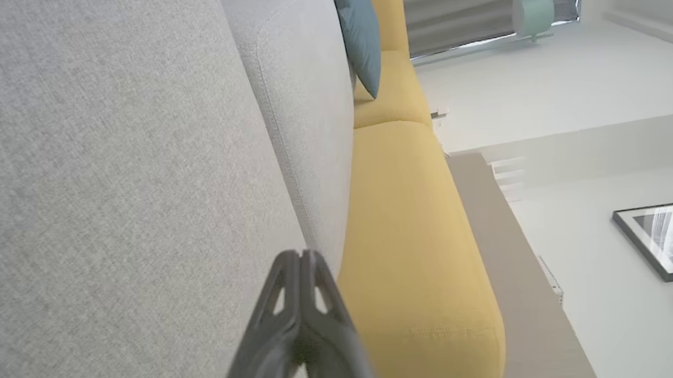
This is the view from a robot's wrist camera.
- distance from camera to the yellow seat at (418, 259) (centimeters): 95.0
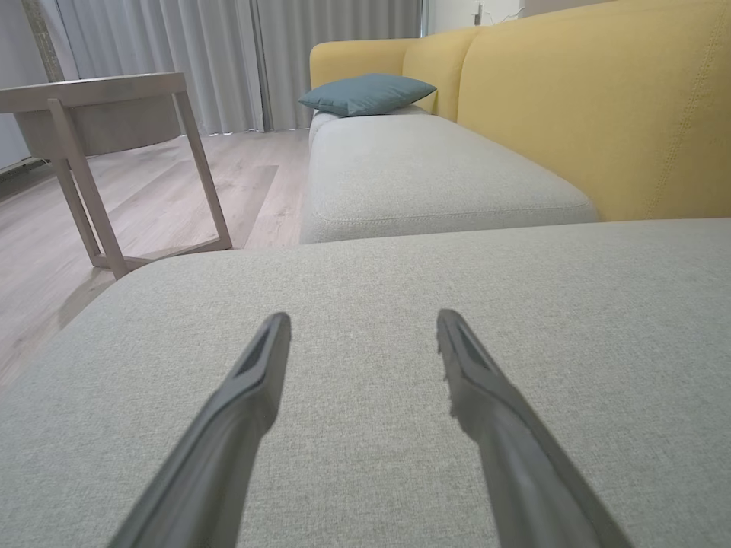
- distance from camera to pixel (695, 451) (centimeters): 20.6
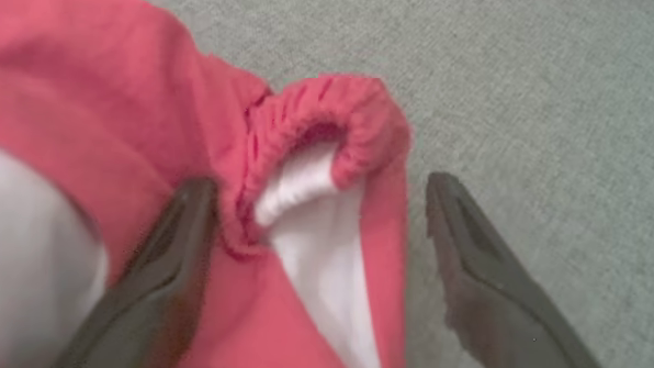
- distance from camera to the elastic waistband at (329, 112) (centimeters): 9.4
